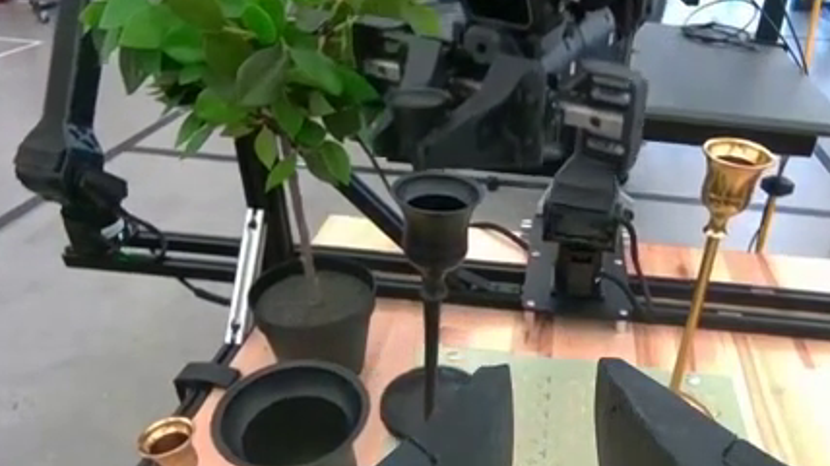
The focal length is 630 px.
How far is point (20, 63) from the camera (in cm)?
396.9
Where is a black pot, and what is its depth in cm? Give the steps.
Location: (324, 338)
Endpoints: (248, 300), (369, 318)
Apparent span = sqrt((369 - 248)**2 + (318 - 300)**2) = 122 px
Real span ~ 11.9 cm
Depth = focal length * real span / apparent span = 630 * 11.9 / 122 = 61.5 cm
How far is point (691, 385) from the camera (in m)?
0.654
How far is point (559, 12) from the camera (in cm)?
34.5
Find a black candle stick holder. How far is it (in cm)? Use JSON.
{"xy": [437, 197], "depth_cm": 22.8}
